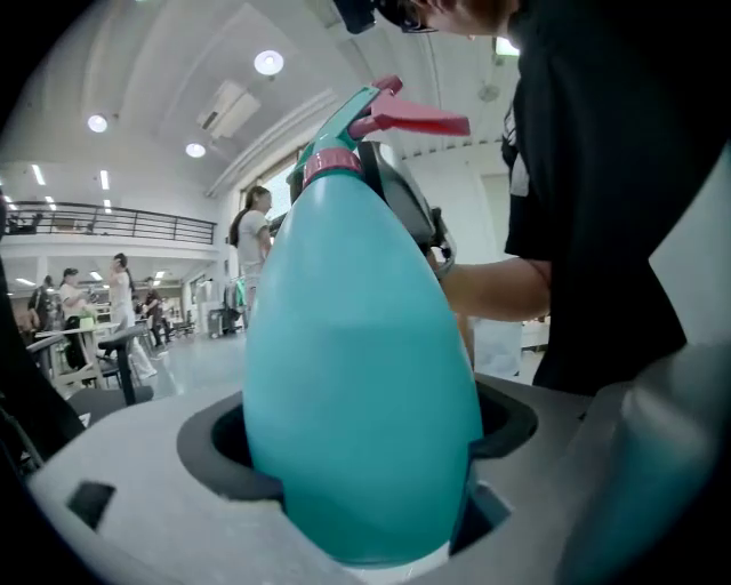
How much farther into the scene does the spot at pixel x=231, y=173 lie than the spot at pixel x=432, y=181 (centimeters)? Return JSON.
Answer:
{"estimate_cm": 145}
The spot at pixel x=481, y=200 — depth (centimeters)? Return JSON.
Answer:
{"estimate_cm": 201}
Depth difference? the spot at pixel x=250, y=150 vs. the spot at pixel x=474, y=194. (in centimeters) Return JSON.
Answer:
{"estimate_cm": 112}
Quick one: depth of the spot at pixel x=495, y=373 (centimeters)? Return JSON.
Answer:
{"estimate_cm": 162}
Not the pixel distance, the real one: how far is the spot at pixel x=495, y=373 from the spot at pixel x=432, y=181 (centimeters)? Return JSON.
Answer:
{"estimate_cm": 270}
